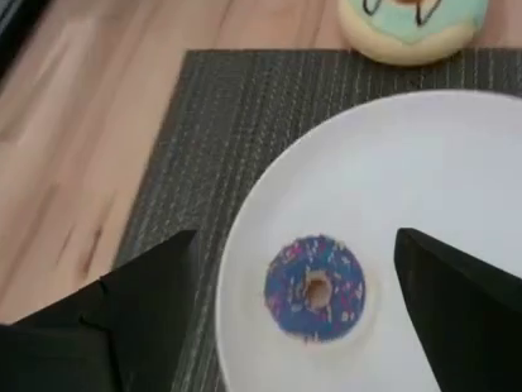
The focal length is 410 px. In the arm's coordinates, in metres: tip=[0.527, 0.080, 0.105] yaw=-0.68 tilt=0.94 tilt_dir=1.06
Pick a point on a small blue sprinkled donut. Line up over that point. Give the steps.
Small blue sprinkled donut: pixel (314, 289)
Spot straight below the gripper: (328, 316)
Offset right in the picture ≈ -0.004 m
Offset up in the picture ≈ 0.012 m
Picture right, in the arm's axes = (cos(yaw), sin(yaw)) = (cos(-0.68), sin(-0.68)) = (0.778, -0.629)
Picture up, in the arm's axes = (-sin(yaw), cos(yaw)) = (0.629, 0.778)
Move = offset right · picture right + offset up · picture up = -0.004 · (0.778, -0.629) + 0.012 · (0.629, 0.778) = (0.004, 0.012) m
Goal = tip + move = (0.527, 0.080) + (0.004, 0.012) = (0.531, 0.092) m
Length of the move = √(0.004² + 0.012²) = 0.013 m
Lined up before moving (within 0.02 m)? 0.013 < 0.02, so yes
